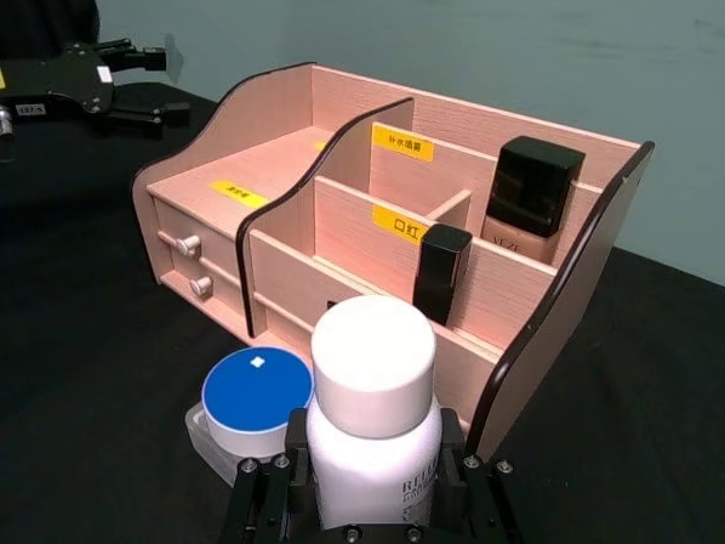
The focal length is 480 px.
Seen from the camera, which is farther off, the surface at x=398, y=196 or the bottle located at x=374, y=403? surface at x=398, y=196
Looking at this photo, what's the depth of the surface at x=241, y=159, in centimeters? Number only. 37.4
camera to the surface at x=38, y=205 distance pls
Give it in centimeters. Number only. 47.0
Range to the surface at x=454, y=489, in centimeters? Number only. 13.6
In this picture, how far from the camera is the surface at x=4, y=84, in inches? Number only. 13.1
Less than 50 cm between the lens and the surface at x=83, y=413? Yes
